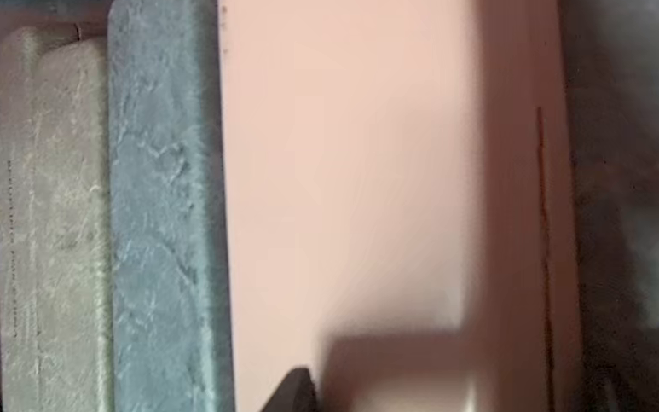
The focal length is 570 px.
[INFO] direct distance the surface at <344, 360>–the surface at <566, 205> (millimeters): 43
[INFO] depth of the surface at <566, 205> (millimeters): 94
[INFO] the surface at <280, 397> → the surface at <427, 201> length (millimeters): 35
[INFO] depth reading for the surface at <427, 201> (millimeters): 81
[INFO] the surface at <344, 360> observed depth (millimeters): 97
